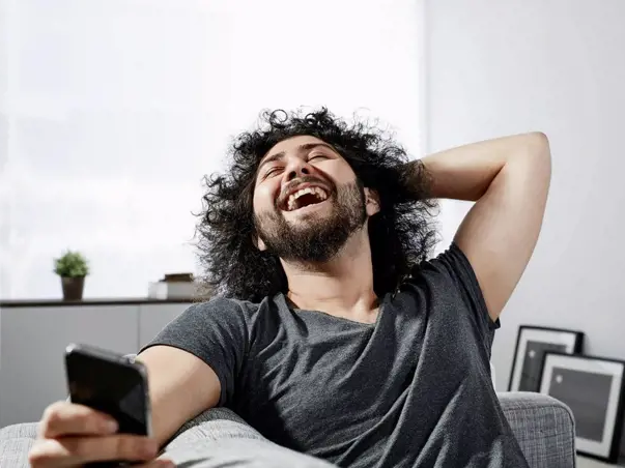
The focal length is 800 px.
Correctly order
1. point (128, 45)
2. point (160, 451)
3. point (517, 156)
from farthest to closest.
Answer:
point (128, 45)
point (517, 156)
point (160, 451)

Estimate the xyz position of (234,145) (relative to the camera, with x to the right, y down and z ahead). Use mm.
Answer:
(-217, -247, 2233)

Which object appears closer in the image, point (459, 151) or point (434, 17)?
point (459, 151)

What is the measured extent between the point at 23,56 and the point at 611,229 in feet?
10.8

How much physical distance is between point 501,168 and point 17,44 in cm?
348

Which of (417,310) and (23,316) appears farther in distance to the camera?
(23,316)

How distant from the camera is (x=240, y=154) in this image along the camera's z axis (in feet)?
7.15

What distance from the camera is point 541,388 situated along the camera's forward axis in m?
4.17

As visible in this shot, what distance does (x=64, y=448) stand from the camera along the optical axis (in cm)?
88

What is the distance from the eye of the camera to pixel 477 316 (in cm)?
168

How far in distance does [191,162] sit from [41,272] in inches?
43.2

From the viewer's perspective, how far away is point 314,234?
1779 millimetres

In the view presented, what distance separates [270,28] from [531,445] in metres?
4.04

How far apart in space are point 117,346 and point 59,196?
3.24 feet

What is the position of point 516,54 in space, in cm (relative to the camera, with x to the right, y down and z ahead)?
(117, -103, 458)

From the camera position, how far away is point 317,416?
1.43m

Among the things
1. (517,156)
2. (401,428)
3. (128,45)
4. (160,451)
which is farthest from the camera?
(128,45)

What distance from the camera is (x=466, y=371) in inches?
58.9

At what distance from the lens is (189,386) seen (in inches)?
50.9

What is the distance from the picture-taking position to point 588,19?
4057mm

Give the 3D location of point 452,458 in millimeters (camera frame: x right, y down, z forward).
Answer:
(243, 389, 1386)

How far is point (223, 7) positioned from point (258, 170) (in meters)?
3.35

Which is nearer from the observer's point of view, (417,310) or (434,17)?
(417,310)
